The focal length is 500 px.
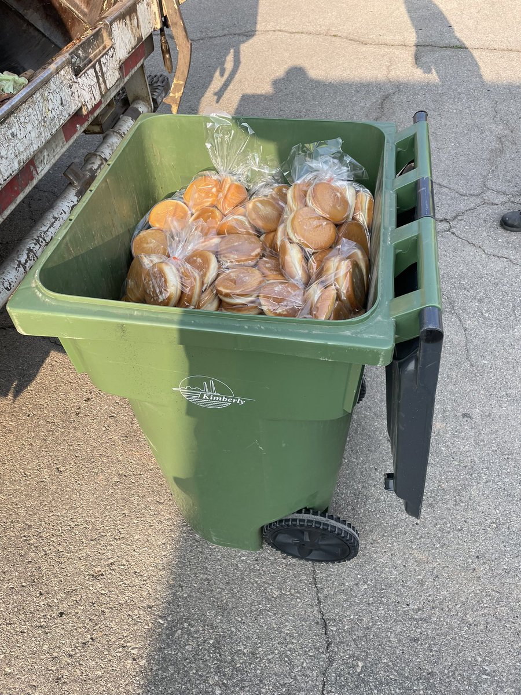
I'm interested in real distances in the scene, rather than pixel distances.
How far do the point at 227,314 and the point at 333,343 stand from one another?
0.22 metres

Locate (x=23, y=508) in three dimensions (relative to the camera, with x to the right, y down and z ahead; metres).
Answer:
(-0.93, 0.63, 1.98)

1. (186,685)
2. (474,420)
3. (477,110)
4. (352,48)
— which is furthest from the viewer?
(352,48)

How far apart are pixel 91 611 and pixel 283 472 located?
0.87 meters

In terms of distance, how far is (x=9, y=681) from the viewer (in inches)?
62.0

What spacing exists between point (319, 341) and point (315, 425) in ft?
1.30

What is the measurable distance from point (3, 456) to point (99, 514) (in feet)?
1.78

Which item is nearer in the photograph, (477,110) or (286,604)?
(286,604)

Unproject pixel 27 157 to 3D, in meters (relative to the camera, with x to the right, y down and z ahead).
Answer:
(-0.77, -0.63, 1.66)

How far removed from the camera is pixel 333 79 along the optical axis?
4633 mm

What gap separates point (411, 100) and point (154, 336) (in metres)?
4.17

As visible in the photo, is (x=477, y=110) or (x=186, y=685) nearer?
(x=186, y=685)

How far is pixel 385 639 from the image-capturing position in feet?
5.29

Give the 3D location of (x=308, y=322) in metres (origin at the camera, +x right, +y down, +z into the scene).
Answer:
(0.09, -0.05, 0.99)

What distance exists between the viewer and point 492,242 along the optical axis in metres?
2.99

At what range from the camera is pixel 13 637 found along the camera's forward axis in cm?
166

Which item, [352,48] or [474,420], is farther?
[352,48]

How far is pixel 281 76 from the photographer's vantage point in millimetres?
4719

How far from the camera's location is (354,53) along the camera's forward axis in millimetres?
5008

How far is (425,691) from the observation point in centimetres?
151

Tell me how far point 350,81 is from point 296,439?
4265mm

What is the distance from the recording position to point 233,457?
1.42 metres

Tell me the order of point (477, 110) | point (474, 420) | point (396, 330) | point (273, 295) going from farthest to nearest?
point (477, 110) → point (474, 420) → point (273, 295) → point (396, 330)
